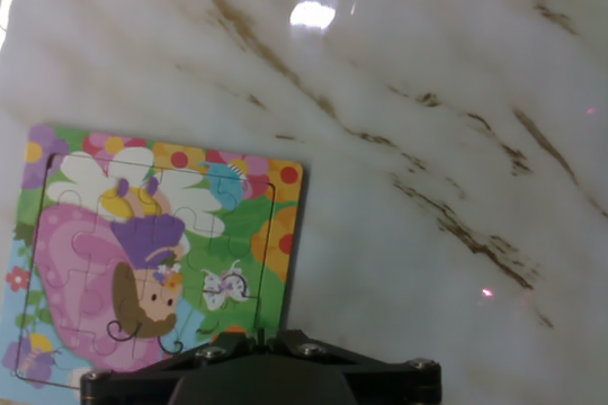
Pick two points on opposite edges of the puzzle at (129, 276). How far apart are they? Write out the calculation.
Physical size ≈ 14.6 cm
Opposite edges: (11, 259), (281, 300)
Size in the image = √((281 − 11)² + (300 − 259)²) = 273 px
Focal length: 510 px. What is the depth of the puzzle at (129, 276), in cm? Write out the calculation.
Depth = focal length × physical size / size in the image = 510 × 14.6 / 273 = 27.3 cm
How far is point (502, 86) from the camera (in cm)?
26.4
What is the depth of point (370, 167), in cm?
26.7
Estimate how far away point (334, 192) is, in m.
0.268
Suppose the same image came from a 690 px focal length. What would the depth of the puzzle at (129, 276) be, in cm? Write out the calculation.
Depth = focal length × physical size / size in the image = 690 × 14.6 / 273 = 36.9 cm
